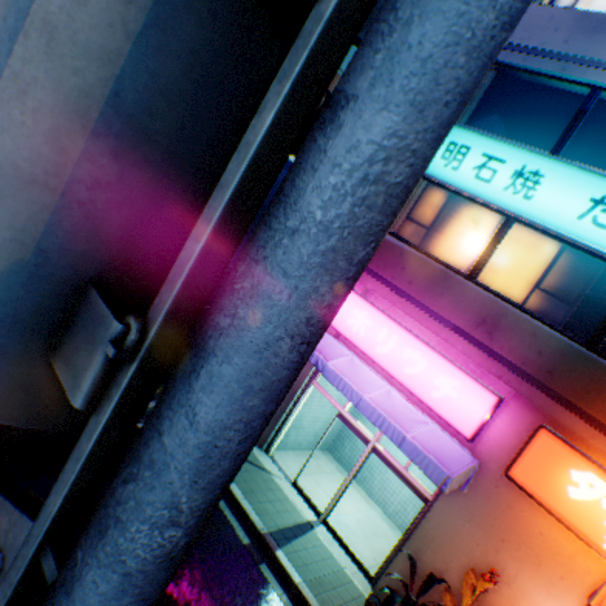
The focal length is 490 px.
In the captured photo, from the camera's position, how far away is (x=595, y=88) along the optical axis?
999cm

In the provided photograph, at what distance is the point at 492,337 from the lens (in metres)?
10.1

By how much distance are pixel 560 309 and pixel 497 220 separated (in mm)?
2492

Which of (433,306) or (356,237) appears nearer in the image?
(356,237)

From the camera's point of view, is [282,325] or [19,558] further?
[19,558]

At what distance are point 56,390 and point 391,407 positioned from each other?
33.9 feet

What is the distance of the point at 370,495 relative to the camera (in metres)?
14.7

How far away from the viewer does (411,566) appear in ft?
32.6

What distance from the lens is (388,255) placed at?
1207 cm

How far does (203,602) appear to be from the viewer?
8444 millimetres

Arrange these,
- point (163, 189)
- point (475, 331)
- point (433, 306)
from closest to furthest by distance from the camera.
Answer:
point (163, 189) < point (475, 331) < point (433, 306)

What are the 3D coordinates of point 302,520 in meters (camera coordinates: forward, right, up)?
(11.75, -0.01, -5.16)

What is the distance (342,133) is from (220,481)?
0.64m

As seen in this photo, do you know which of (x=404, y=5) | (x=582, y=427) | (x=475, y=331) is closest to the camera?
(x=404, y=5)

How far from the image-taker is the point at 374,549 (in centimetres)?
1231

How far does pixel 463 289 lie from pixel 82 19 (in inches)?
411

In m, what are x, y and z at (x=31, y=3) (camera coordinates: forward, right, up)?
(1.04, -0.57, 0.63)

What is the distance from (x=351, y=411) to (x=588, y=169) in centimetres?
948

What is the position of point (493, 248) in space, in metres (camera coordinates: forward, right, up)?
(10.64, 4.12, 1.17)

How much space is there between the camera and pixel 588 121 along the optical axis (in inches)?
412

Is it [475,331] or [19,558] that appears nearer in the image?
[19,558]

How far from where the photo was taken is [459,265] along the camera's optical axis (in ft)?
37.9

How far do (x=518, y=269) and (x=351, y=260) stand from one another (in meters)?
10.9
